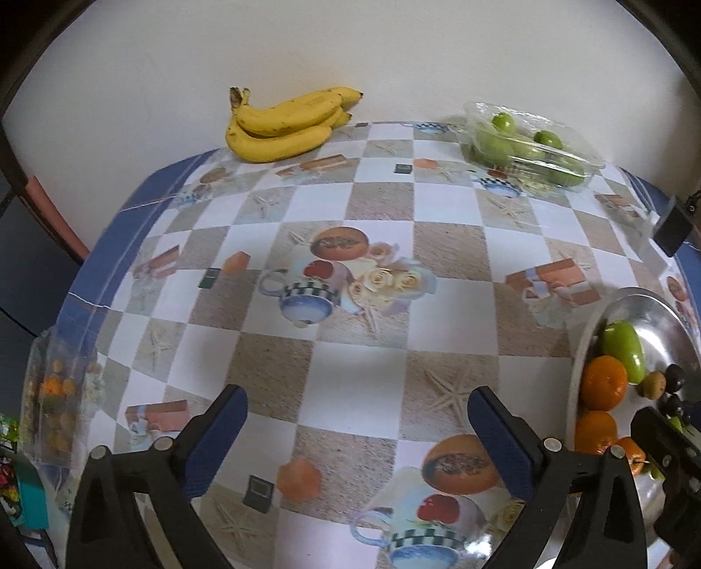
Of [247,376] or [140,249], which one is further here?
[140,249]

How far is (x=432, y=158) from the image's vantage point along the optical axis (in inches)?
11.50

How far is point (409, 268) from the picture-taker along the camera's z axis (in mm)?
215

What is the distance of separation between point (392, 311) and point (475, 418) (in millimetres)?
113

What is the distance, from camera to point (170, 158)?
0.448 meters

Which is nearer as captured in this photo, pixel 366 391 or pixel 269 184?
pixel 366 391

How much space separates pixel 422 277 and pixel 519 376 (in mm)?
107

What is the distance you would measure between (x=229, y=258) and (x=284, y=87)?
12.90 inches

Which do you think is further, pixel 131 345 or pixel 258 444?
pixel 131 345

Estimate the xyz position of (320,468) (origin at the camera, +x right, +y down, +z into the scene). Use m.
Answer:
(-0.023, 0.103, 0.149)

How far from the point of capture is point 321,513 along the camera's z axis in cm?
13.3

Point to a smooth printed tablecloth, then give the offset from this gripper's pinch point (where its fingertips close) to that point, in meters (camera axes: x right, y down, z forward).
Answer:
(373, 368), offset (0.012, 0.006, 0.049)

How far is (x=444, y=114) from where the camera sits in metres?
0.337

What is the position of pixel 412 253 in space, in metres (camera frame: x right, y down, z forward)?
(0.048, -0.047, 0.221)

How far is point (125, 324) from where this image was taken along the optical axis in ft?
0.773

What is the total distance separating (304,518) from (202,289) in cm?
22.1

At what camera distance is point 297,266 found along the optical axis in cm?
23.2

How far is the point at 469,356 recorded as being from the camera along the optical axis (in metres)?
0.173
